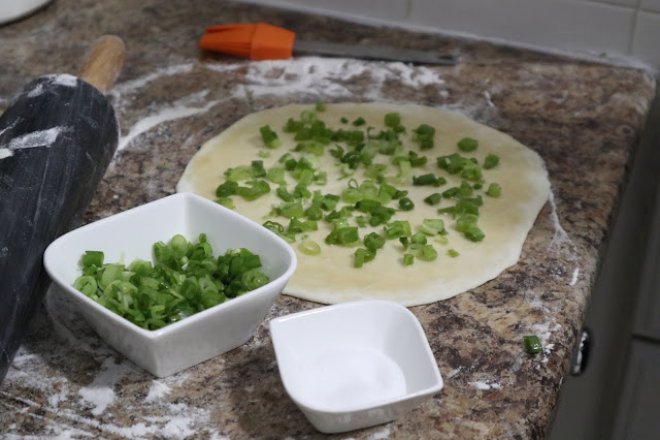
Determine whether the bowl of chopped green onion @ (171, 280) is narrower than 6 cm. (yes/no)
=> no
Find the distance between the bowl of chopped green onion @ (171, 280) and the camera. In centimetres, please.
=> 69.4 cm
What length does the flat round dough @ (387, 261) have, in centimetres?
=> 23.1 cm
